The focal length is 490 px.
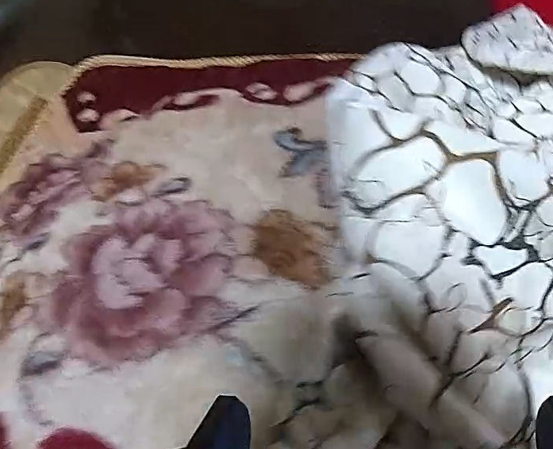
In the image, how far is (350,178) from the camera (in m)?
0.213

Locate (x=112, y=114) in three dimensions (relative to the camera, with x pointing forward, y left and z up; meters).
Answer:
(0.453, 0.165, 0.108)

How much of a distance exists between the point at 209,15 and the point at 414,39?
0.226 metres

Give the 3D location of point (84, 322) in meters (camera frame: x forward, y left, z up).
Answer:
(0.266, 0.115, -0.053)

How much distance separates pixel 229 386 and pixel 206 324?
0.131 feet

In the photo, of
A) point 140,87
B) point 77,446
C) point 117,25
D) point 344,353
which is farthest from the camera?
point 117,25

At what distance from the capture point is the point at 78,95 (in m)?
0.489

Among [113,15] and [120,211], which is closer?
[120,211]

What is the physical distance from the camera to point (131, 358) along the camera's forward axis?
0.240 m

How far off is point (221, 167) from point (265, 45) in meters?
0.201

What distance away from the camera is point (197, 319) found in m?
0.247

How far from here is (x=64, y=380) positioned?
243mm

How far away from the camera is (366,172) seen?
21.0 cm

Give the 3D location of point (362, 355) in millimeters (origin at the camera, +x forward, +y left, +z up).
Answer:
(171, -31, -48)

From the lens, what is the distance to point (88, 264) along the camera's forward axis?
301 millimetres

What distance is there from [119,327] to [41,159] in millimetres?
262

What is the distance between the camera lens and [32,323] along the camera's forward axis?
0.280 meters

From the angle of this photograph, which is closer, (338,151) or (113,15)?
(338,151)

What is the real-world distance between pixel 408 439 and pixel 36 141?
18.13 inches

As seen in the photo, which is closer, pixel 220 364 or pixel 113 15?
pixel 220 364

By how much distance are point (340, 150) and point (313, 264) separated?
0.067 metres

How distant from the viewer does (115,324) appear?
0.259m

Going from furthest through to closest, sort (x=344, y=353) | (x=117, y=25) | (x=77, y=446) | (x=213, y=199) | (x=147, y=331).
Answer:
(x=117, y=25), (x=213, y=199), (x=147, y=331), (x=77, y=446), (x=344, y=353)
